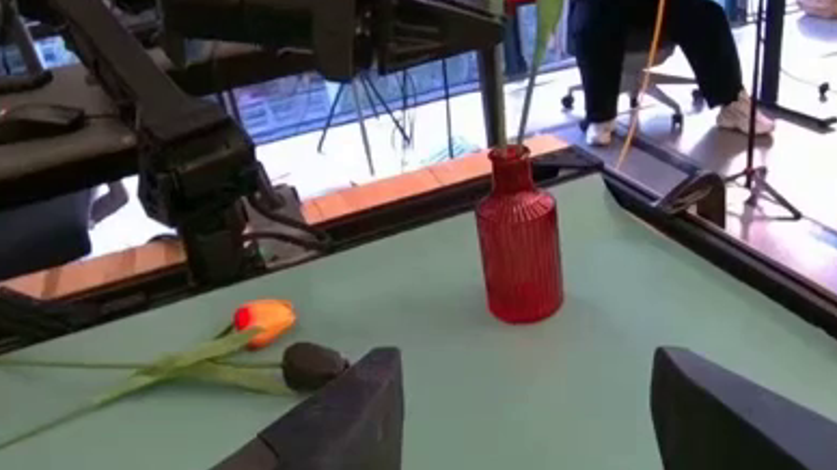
Q: Along the viewing direction, how far away is the red vase?
A) 1701 millimeters B) 262 millimeters C) 911 millimeters D) 488 millimeters
A: D) 488 millimeters
Q: I'm curious how long the red vase is.
A) 74 millimeters B) 130 millimeters
A: B) 130 millimeters
Q: Does the red vase fit in 100 millimeters of space side to side?
A) Yes B) No
A: A) Yes
